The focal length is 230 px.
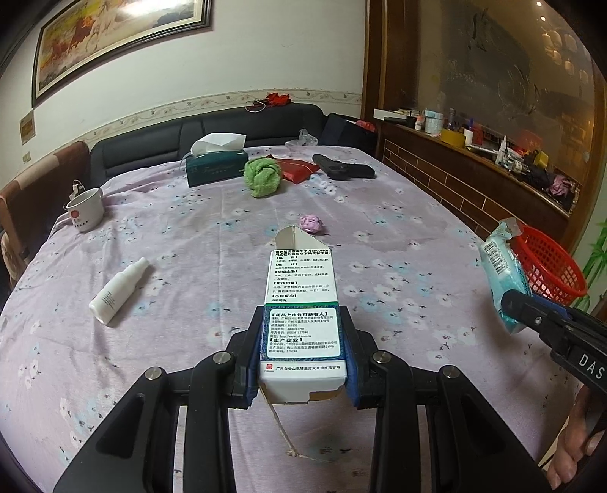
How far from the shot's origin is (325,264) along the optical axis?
11.6 cm

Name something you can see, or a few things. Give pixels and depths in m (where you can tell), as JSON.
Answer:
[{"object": "white spray bottle", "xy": [117, 292], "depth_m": 0.187}, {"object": "mug", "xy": [84, 211]}, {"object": "red mesh basket", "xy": [550, 265]}, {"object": "cluttered shelf", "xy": [493, 148]}, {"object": "green cloth", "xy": [263, 175], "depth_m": 0.394}, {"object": "red pouch", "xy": [297, 169], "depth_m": 0.485}]

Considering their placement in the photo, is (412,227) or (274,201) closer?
(412,227)

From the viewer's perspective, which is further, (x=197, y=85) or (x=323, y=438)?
(x=197, y=85)

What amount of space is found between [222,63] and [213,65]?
0.065m

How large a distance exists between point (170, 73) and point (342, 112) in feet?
4.503

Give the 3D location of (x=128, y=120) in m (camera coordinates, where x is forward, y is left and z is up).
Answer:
(1.189, 1.336, 1.015)

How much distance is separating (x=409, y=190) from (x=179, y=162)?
58.0cm

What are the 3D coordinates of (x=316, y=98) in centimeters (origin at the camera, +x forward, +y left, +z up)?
(149.0, -10.7, 117.0)

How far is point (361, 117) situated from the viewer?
1.424 m

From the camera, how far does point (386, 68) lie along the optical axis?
99.1cm

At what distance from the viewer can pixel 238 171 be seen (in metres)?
0.480

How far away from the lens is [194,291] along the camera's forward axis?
0.745ft

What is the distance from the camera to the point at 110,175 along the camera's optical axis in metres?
1.152

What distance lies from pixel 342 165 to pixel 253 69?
1416mm

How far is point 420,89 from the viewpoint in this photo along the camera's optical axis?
1044 millimetres

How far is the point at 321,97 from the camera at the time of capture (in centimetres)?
149.1

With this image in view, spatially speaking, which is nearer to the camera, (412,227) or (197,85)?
(412,227)
